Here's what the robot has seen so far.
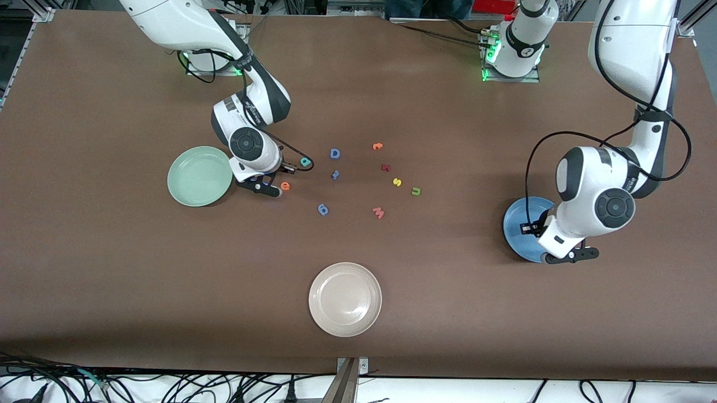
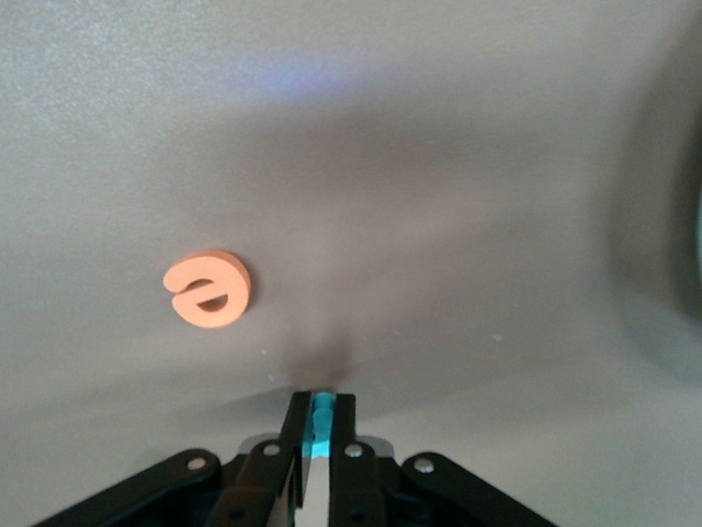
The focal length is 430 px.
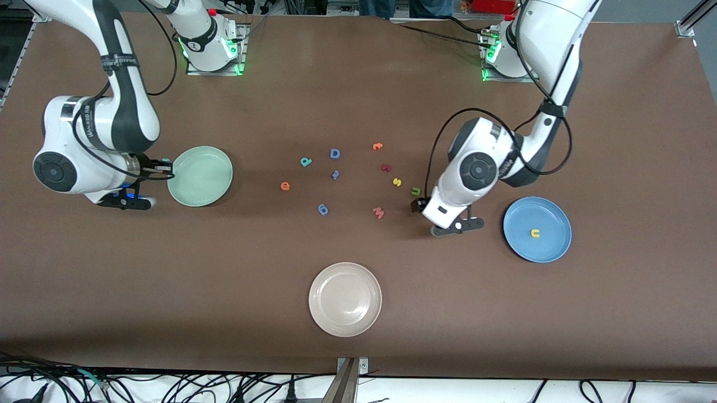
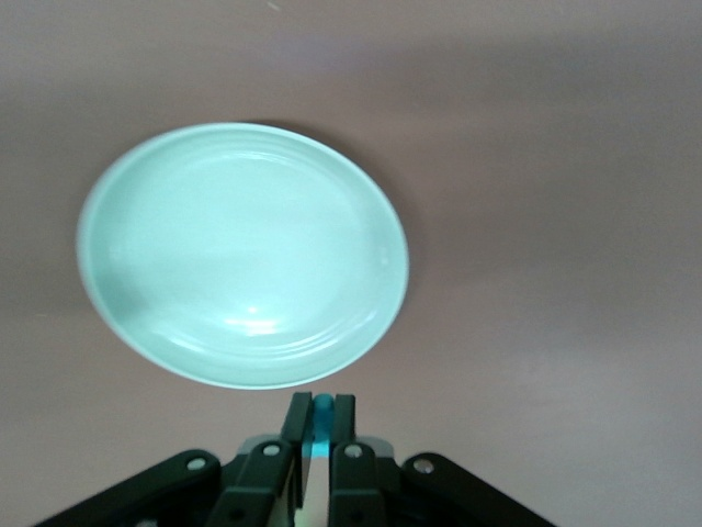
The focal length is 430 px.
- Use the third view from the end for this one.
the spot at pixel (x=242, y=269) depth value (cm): 14.1
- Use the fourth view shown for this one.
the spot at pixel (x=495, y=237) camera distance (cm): 29.3
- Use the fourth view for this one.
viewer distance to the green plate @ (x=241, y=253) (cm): 28.3
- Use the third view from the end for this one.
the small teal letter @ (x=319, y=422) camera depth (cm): 15.6
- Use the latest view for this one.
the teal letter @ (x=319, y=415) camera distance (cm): 15.0
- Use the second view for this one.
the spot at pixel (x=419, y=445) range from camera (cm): 18.2
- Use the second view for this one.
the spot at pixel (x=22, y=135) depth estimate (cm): 12.2
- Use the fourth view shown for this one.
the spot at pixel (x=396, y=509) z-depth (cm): 10.8
